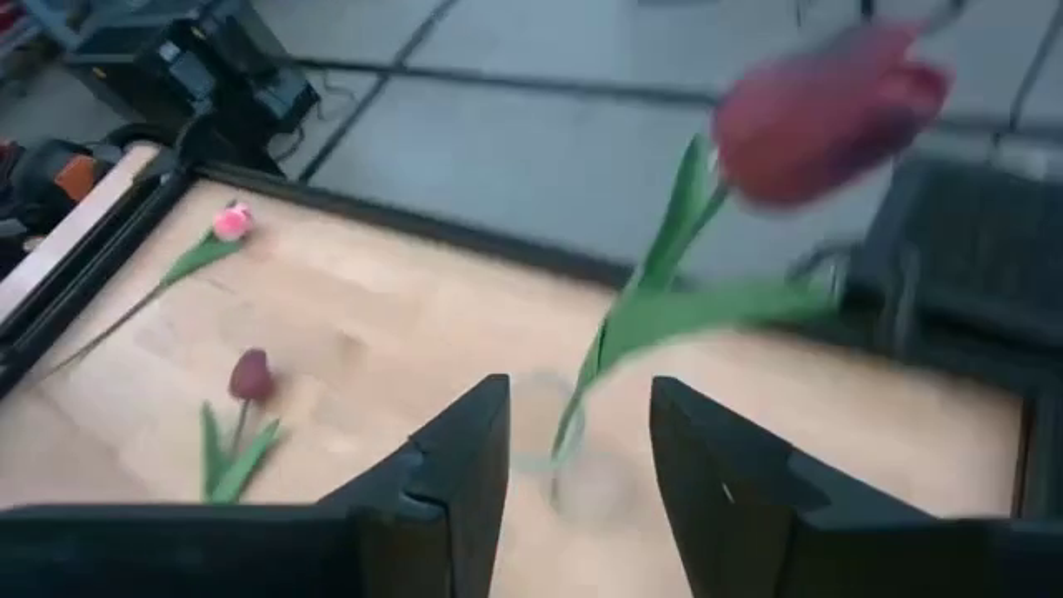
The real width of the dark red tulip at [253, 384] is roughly 3.4 centimetres.
